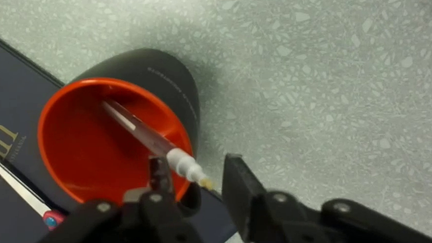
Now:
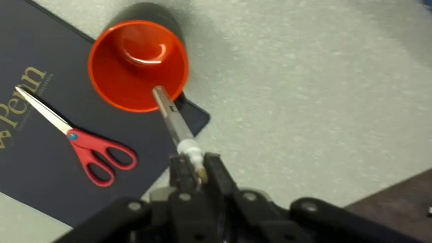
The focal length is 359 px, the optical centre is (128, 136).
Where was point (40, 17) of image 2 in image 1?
[9, 62]
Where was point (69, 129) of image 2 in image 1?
[46, 210]
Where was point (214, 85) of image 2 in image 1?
hidden
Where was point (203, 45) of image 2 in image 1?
[234, 114]
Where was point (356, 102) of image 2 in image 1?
out of view
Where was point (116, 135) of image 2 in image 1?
hidden
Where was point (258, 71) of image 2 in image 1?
[322, 160]
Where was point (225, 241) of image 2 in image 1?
on the gripper
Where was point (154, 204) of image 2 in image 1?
on the gripper
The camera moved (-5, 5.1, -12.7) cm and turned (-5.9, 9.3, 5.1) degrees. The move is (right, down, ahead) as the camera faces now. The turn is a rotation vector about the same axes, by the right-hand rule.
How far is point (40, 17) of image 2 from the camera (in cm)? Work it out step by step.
Match in image 1: (9, 62)
Lens distortion: small
With the camera's turn undone = (9, 62) rotated by (5.9, -9.3, -5.1) degrees = (-73, 30)
Parallax in x = -73 − 40 = -113 px
Pixels from centre = -73 − 128 = -201 px
Depth = (focal length × move right − pixels from centre × move ahead) / parallax = (359 × (-5) − (-201) × (-12.7)) / (-113) = (-1795 − 2552.7) / (-113) = -4347.7 / (-113) = 38.5 cm
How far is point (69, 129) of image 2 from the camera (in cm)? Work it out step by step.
Match in image 1: (46, 210)
Lens distortion: small
With the camera's turn undone = (46, 210) rotated by (5.9, -9.3, -5.1) degrees = (-11, 185)
Parallax in x = -11 − 69 = -80 px
Pixels from centre = -11 − 128 = -139 px
Depth = (focal length × move right − pixels from centre × move ahead) / parallax = (359 × (-5) − (-139) × (-12.7)) / (-80) = (-1795 − 1765.3) / (-80) = -3560.3 / (-80) = 44.5 cm
